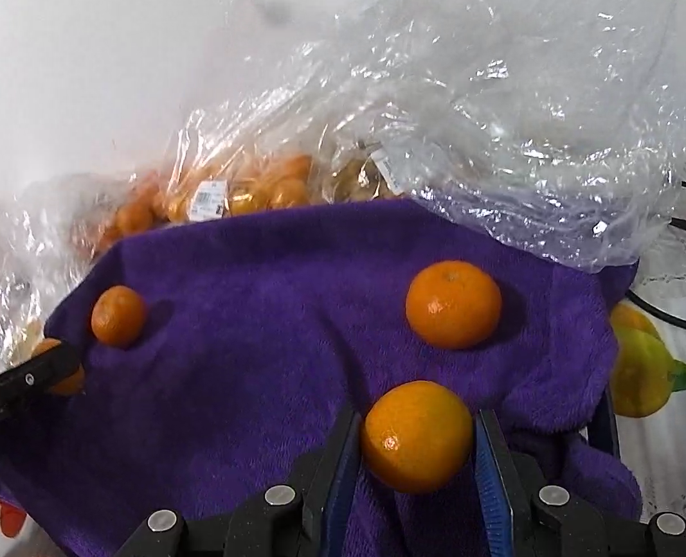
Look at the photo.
Operator: How far off is the spot at pixel (x=212, y=546) from whoever took this picture? Give it in inches.
Robot: 2.5 in
Operator: Estimate depth: the spot at pixel (x=126, y=94). Give it in inches.
Robot: 16.0 in
Operator: What distance is the spot at pixel (x=247, y=293) from the camera at? Give it in inches.
Robot: 9.5 in
Operator: Between the spot at pixel (x=214, y=384) and the spot at pixel (x=83, y=290), which is further from where the shot was taken?
Robot: The spot at pixel (x=83, y=290)
